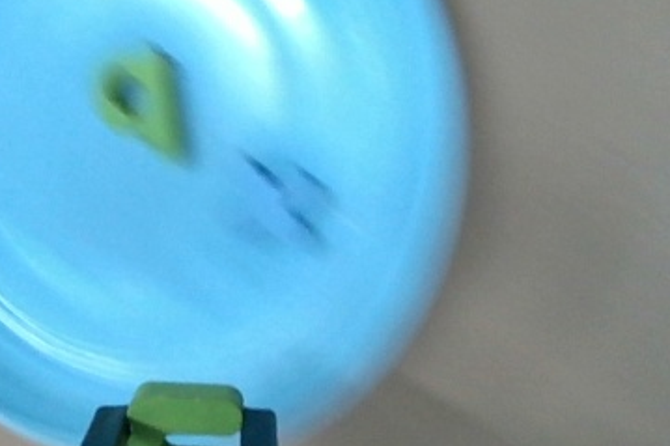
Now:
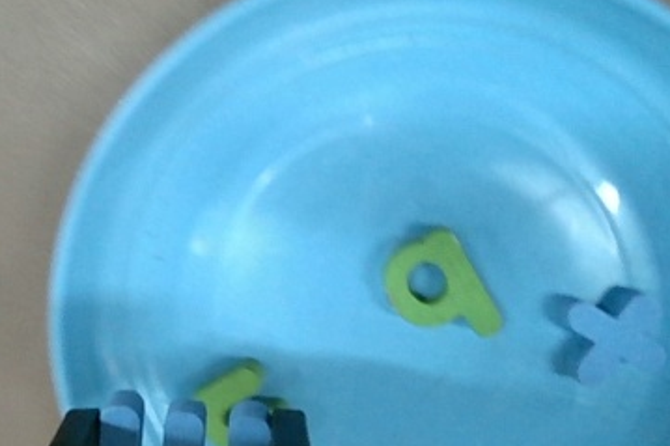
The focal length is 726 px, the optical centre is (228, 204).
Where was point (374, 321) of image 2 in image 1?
[89, 123]
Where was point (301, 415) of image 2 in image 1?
on the gripper
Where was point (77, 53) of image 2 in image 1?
out of view
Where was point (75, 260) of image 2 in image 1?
out of view
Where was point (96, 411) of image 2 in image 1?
on the gripper
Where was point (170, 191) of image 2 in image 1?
out of view
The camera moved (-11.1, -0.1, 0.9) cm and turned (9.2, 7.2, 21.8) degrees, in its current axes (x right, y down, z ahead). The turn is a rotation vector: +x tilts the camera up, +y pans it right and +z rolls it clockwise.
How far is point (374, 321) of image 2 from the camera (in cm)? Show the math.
Same point in image 1: (89, 123)
Lens distortion: small
With the camera's turn undone = (89, 123) rotated by (-9.2, -7.2, -21.8) degrees = (-5, 314)
Parallax in x = -5 - 374 = -379 px
Pixels from centre = -5 - 228 = -233 px
Depth = (focal length × move right - pixels from centre × move ahead) / parallax = (726 × (-11.1) - (-233) × 0.9) / (-379) = (-8058.6 - (-209.7)) / (-379) = -7848.9 / (-379) = 20.7 cm
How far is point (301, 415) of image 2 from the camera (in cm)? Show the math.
Same point in image 1: it moves with the camera, so can't triangulate
Estimated depth ≈ 15.7 cm
